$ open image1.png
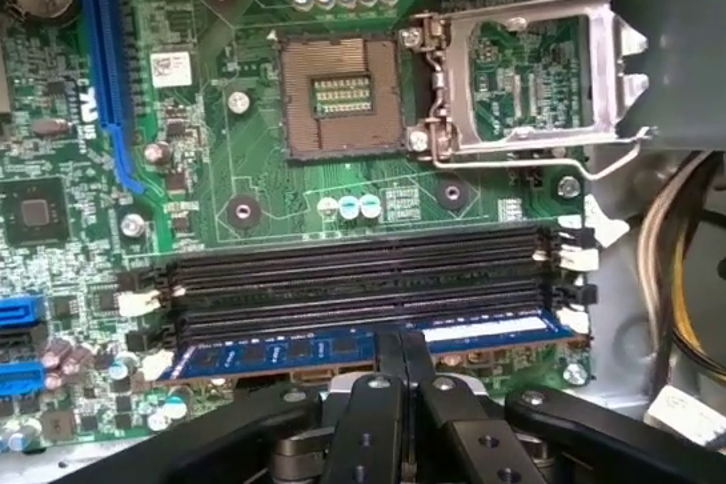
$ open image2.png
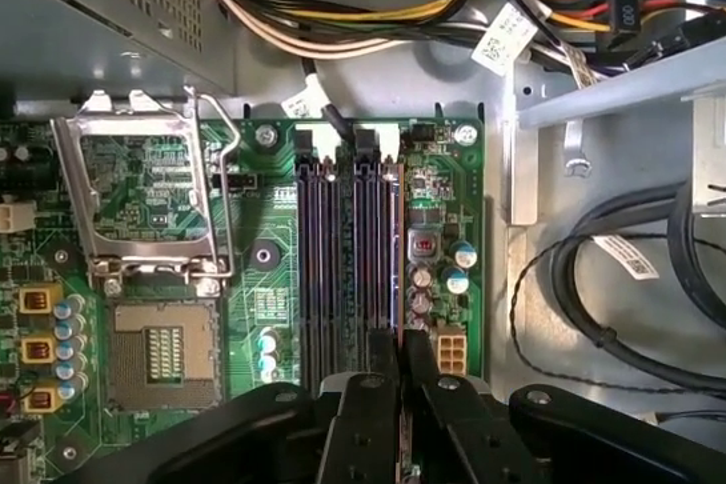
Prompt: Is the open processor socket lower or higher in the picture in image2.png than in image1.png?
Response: lower

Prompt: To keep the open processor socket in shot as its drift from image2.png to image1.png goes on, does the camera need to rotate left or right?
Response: right

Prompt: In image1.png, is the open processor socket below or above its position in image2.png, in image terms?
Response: above

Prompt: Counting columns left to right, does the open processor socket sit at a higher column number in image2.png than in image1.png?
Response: no

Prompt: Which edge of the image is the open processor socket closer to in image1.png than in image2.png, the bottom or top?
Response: top

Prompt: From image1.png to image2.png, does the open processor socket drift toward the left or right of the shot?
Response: left

